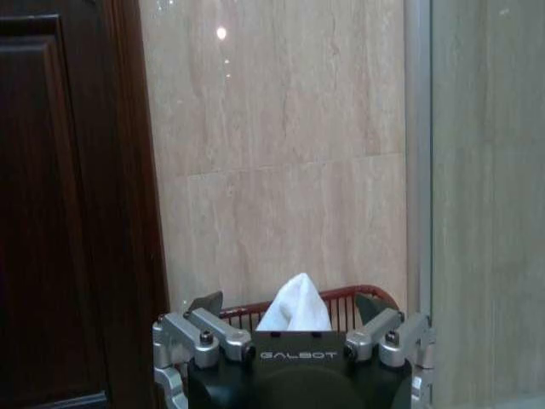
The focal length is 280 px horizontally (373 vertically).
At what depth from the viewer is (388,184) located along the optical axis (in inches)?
21.57

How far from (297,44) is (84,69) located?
1.437 ft

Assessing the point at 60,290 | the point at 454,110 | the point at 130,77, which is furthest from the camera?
the point at 60,290

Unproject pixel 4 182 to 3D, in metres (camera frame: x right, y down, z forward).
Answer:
(-0.568, -0.037, 0.576)

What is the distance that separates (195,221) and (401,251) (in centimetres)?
41.1

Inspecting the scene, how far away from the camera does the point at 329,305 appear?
1.781 feet

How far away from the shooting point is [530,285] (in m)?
0.586

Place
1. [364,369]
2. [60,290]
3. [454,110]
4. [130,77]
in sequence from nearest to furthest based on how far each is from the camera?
[364,369] < [130,77] < [454,110] < [60,290]

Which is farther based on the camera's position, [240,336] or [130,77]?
[130,77]

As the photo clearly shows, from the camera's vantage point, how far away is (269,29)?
0.495 m

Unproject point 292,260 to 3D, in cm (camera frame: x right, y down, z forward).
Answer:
(3.2, 7.8, 54.1)

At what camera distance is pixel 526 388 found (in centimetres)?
60.6

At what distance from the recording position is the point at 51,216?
0.591 meters

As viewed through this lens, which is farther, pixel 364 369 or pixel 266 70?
pixel 266 70

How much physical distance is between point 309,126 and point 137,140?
12.08 inches

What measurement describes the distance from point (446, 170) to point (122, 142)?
2.033 feet

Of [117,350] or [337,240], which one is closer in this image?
[337,240]

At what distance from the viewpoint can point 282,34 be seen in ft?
1.635

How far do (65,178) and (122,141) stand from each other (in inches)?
8.21

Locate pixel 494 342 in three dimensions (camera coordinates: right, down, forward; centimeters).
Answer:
(47.4, 22.3, 59.7)

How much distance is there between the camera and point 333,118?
523 millimetres

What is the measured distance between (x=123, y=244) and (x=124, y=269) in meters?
0.044

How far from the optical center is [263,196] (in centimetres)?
52.3
